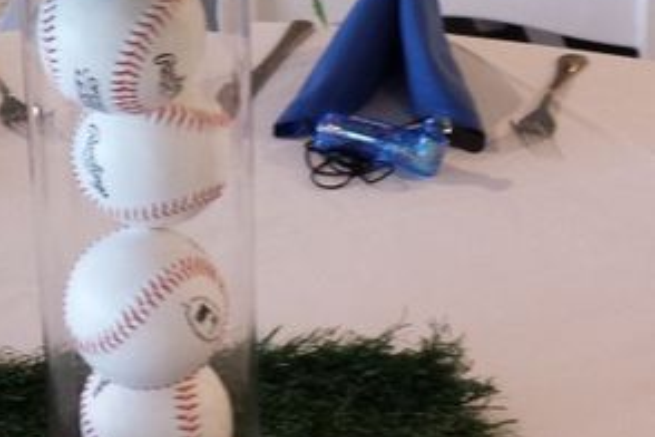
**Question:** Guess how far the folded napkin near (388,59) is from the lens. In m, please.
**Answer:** ~1.65 m

